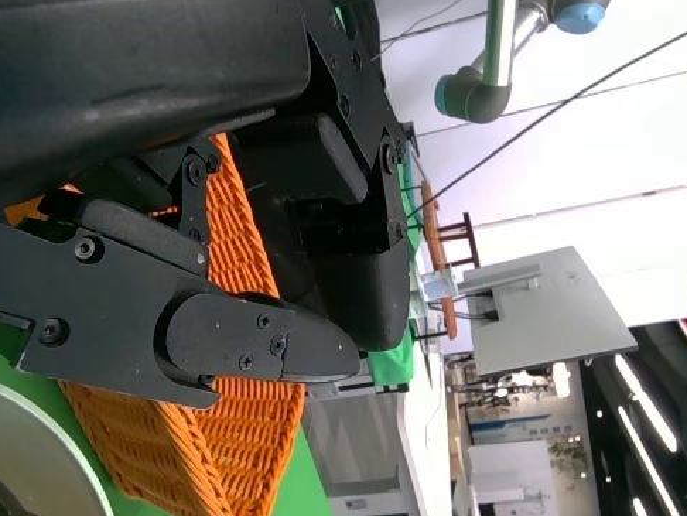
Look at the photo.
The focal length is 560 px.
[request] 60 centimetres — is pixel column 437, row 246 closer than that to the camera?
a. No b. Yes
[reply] a
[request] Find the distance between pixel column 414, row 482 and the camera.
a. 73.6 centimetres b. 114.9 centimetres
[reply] b
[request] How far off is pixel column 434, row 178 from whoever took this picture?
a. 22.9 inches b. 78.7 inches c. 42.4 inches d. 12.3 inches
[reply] b
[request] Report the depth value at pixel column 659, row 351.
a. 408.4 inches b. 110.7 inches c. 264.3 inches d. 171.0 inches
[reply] d
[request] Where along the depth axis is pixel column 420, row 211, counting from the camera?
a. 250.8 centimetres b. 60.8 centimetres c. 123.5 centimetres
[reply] c
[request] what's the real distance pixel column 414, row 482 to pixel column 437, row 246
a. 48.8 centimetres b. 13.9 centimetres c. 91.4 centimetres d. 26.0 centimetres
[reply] a
